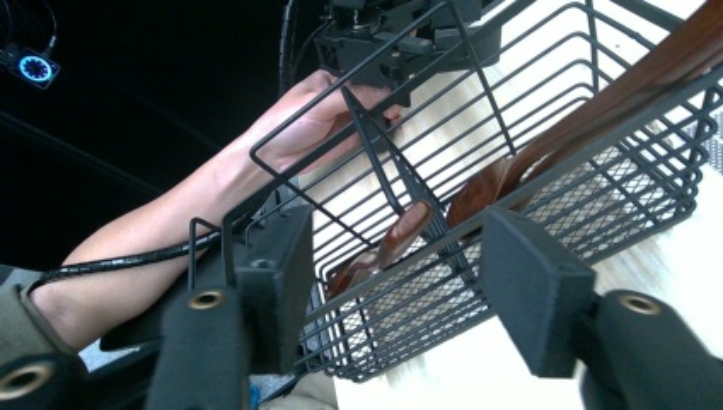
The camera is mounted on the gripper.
The direct distance between the surface at column 138, row 364 and the surface at column 161, row 296 works out to 0.328 metres.
The depth of the wooden utensils near column 597, row 103 is 0.125 metres.
Of the surface at column 529, row 46 and the surface at column 138, row 364, nearest the camera position is the surface at column 138, row 364.
The surface at column 329, row 390 has a depth from the camera of 0.379 metres.
Along the camera's viewing axis, the surface at column 515, row 366 is 0.212 metres out.
